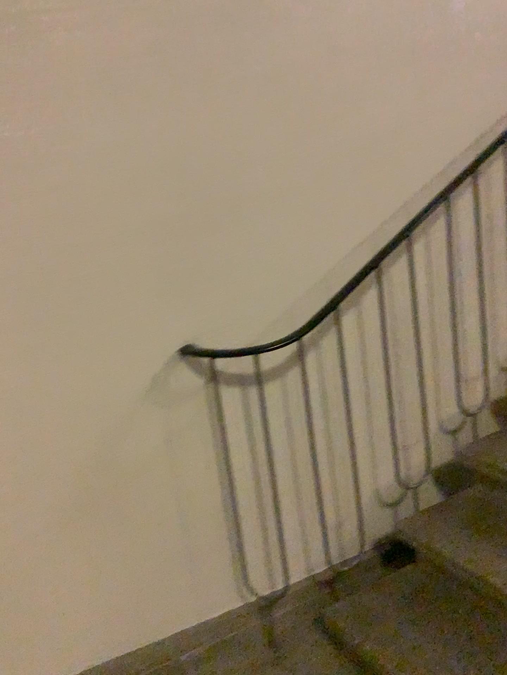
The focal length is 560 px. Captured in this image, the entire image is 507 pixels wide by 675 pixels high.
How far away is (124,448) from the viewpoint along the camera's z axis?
174 centimetres

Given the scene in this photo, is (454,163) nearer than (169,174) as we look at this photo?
No

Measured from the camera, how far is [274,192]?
182 centimetres

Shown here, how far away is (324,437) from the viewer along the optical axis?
203 centimetres

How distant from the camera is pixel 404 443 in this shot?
220 centimetres

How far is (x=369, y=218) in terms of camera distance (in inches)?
78.0

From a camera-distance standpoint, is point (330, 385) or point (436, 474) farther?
point (436, 474)

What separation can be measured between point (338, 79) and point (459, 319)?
100cm

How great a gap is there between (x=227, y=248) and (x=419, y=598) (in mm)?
1237

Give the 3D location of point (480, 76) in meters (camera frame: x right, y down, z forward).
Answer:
(0.85, -0.95, 2.10)

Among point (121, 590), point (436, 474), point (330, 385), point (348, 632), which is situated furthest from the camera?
point (436, 474)

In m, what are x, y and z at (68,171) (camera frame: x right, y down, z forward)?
(-0.51, -0.44, 1.56)

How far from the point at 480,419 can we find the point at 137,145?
1.73 meters

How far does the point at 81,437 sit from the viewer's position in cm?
168

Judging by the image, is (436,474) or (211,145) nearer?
(211,145)

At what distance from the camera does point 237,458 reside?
1901 mm

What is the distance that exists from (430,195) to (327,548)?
52.8 inches

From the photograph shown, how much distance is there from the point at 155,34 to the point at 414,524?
1714 mm

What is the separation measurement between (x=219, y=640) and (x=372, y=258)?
4.62 feet

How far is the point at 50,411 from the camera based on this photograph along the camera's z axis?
163 centimetres

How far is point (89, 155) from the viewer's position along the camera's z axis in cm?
158

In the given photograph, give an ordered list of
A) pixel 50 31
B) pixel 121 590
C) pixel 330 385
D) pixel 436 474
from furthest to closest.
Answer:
1. pixel 436 474
2. pixel 330 385
3. pixel 121 590
4. pixel 50 31

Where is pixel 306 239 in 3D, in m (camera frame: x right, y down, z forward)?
(0.18, -0.30, 1.89)
